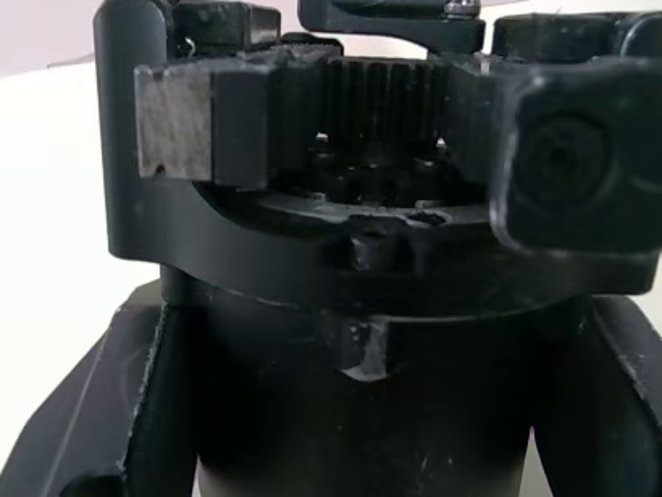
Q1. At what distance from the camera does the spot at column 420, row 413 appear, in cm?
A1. About 6.7 cm

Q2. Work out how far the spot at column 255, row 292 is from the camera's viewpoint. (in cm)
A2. About 6.1 cm

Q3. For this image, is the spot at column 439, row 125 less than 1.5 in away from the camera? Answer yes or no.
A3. No

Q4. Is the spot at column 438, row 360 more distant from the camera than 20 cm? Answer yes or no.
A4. No

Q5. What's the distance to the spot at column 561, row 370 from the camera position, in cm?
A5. About 7.7 cm

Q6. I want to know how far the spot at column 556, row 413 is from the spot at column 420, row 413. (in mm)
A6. About 21 mm

